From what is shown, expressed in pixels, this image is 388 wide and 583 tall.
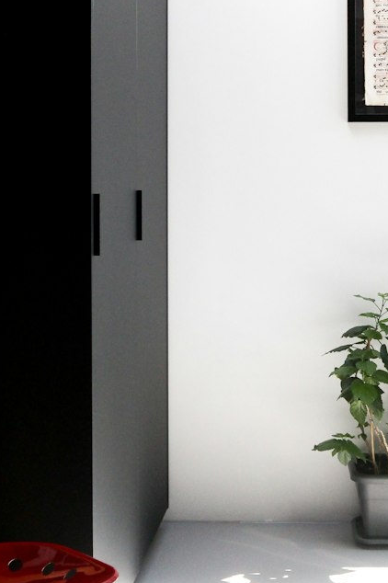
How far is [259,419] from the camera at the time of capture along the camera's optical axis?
4051 mm

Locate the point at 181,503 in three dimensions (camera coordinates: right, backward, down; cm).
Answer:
(-4, -411, 79)

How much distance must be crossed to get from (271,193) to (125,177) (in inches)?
37.8

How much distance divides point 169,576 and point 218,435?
0.68 m

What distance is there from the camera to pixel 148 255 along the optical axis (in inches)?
140

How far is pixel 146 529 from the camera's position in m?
3.55

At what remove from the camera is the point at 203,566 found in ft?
11.8

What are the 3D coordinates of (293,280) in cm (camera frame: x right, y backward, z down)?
(37, -399, -4)

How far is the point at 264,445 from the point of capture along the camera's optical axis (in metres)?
4.06

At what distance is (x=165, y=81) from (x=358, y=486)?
5.32ft

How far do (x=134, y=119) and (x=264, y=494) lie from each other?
1.57 m

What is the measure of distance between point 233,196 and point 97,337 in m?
1.36

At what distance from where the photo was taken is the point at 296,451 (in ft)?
13.3

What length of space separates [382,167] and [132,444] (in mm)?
1403

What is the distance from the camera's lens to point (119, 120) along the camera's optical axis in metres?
3.02

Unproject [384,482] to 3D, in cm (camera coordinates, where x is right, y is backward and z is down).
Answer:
(66, -369, 66)

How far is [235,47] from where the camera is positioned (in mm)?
3924

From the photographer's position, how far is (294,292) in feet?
13.1
